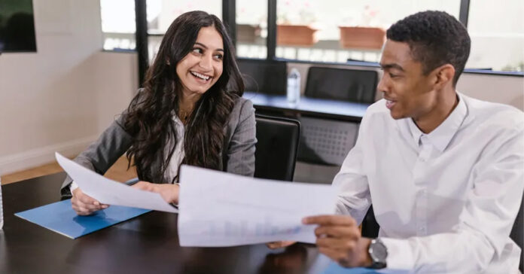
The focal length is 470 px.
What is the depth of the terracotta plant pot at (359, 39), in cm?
402.7
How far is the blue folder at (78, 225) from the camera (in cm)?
114.1
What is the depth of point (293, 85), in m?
3.230
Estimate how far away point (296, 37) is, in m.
4.188
